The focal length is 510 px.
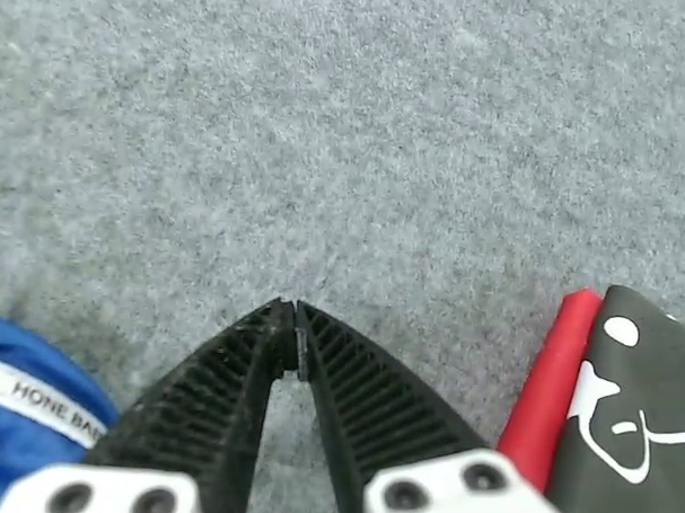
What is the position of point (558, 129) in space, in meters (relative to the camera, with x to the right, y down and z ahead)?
(0.093, -0.055, 0.223)

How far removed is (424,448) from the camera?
8.7 cm

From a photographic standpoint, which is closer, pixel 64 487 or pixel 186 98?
pixel 64 487

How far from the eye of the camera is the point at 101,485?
0.241 ft

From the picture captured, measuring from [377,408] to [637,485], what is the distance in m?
0.11

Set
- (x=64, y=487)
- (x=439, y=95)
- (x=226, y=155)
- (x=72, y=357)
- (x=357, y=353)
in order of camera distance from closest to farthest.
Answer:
1. (x=64, y=487)
2. (x=357, y=353)
3. (x=72, y=357)
4. (x=226, y=155)
5. (x=439, y=95)

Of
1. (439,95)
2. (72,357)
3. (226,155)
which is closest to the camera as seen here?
(72,357)

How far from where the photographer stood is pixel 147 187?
0.17 metres

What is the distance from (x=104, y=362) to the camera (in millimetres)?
151

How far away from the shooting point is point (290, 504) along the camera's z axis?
15.7 centimetres

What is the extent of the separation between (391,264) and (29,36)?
147mm

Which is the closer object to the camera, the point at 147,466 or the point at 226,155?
the point at 147,466

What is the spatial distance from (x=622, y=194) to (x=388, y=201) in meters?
0.11

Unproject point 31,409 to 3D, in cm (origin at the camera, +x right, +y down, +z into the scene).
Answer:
(-7.3, 3.6, 11.9)

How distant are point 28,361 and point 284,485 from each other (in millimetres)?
81

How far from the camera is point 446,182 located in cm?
20.0

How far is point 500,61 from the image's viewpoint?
223 millimetres

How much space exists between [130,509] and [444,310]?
0.13 metres

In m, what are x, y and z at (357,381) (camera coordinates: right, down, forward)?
(0.003, 0.025, 0.104)

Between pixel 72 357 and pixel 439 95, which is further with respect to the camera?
pixel 439 95

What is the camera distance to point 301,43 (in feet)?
0.65

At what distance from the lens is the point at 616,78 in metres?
0.24

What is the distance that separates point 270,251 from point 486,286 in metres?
0.08
